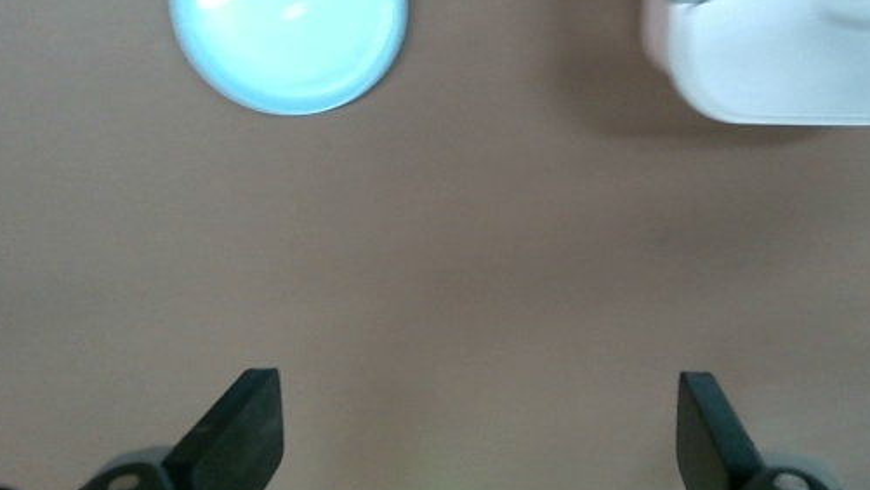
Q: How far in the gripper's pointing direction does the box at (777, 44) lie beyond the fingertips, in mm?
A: Approximately 341 mm.
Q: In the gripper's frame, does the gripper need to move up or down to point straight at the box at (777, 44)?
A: Up.
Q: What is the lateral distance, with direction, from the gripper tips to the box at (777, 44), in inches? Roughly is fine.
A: 8 in to the right.
